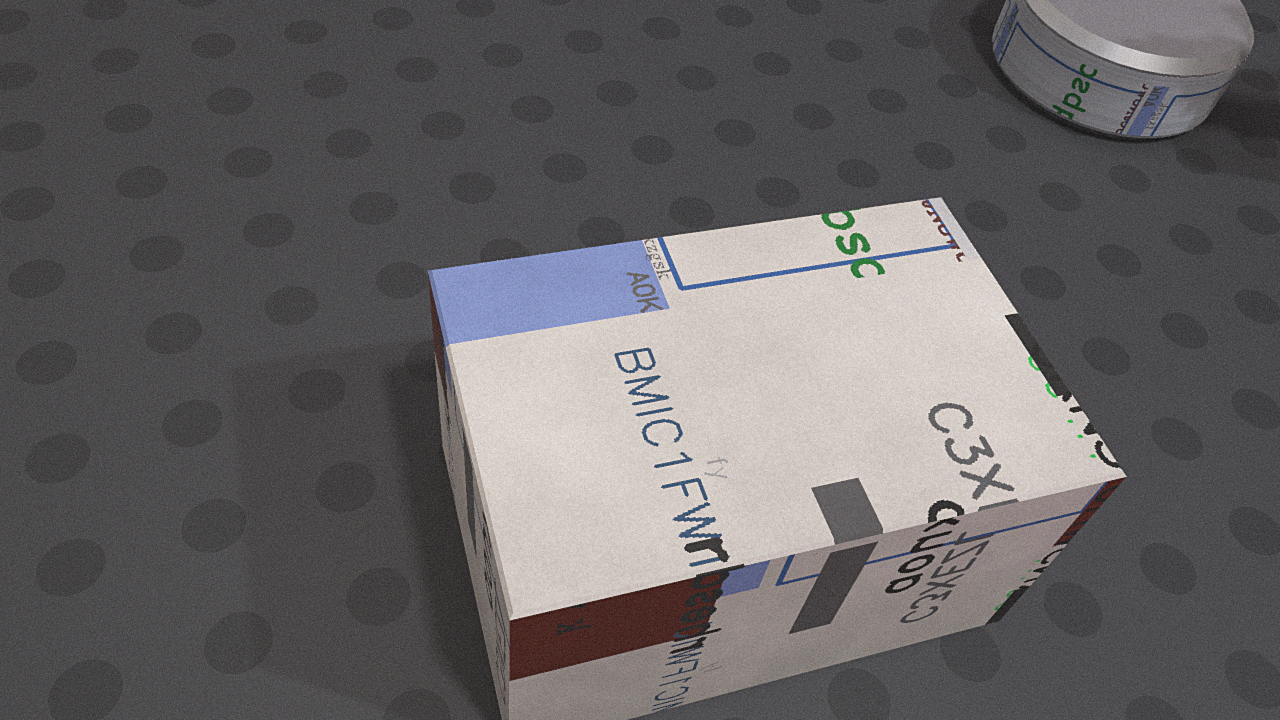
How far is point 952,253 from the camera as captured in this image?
23.2 cm

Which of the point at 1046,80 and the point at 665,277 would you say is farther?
the point at 1046,80

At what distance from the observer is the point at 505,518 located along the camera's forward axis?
17.9 cm

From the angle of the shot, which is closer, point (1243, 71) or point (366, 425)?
point (366, 425)

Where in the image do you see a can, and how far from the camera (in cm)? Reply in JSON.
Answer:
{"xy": [1123, 60], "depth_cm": 35.0}

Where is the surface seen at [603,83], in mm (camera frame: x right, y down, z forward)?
(-13, -97, 365)

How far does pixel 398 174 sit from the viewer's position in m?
0.326

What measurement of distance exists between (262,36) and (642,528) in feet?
0.873

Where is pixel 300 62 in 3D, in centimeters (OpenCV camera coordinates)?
(-11.6, -10.2, 35.6)

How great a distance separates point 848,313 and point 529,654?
0.095m

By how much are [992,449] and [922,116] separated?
20.5cm

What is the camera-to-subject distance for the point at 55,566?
236 millimetres

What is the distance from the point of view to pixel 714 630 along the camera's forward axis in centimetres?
19.9

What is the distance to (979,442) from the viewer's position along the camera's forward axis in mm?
200

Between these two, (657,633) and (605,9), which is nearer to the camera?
(657,633)

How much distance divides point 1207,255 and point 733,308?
211 millimetres

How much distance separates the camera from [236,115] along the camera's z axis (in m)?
0.336

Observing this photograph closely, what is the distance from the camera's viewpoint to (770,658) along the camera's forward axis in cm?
22.2
